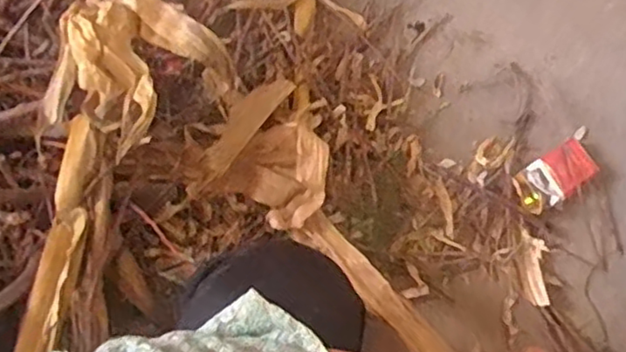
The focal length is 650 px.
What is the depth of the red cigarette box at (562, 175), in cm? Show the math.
Edges: (520, 200), (590, 154)
Actual size ≈ 10.9 cm
Apparent size = √((590 - 520)² + (200 - 154)²) = 84 px
Distance from the camera = focal length · actual size / apparent size = 650 · 10.9 / 84 = 84.3 cm
